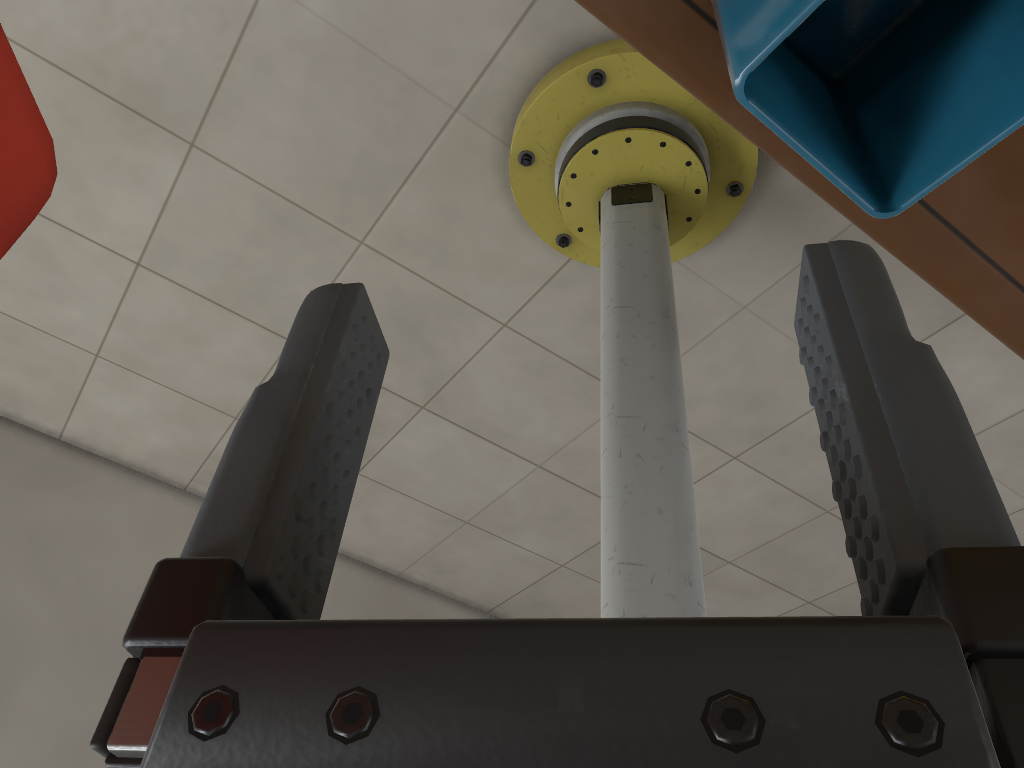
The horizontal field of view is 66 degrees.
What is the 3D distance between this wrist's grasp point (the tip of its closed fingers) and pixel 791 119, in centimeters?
17.3

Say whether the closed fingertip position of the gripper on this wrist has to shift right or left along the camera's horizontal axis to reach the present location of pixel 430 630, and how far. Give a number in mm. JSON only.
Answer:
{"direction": "left", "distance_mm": 18}

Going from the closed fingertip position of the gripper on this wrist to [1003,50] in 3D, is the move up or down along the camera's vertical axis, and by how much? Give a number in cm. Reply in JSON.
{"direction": "up", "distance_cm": 9.7}

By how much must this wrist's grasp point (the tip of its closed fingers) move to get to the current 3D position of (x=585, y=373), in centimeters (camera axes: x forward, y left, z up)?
(140.2, -13.2, 0.7)

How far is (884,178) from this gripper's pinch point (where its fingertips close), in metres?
0.20

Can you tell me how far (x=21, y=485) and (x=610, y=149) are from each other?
58.02 inches

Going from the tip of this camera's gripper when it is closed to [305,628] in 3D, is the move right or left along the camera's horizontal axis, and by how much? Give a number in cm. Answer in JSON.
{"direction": "left", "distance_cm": 3.0}

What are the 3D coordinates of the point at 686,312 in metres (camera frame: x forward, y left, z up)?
(1.400, -0.310, 0.127)

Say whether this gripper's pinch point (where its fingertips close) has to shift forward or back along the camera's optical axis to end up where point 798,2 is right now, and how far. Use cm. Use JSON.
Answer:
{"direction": "forward", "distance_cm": 9.8}

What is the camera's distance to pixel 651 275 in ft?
3.11

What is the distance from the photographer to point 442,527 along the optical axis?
1966 mm

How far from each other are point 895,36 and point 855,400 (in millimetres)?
283

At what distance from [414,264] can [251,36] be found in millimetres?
433

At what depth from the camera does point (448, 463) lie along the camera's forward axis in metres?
1.77

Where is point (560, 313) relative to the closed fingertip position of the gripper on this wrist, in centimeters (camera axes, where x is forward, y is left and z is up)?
(129.5, -7.7, 11.4)

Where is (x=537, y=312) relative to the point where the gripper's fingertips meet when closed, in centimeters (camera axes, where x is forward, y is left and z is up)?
(129.7, -3.5, 11.6)

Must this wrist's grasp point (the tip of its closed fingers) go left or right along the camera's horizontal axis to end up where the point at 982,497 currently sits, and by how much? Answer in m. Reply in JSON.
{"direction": "right", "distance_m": 0.039}

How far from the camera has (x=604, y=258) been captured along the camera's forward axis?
39.50 inches

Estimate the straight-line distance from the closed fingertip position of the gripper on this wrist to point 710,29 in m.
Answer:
0.25

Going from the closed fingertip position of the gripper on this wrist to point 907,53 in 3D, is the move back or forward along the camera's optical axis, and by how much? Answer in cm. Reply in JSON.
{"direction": "forward", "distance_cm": 17.3}
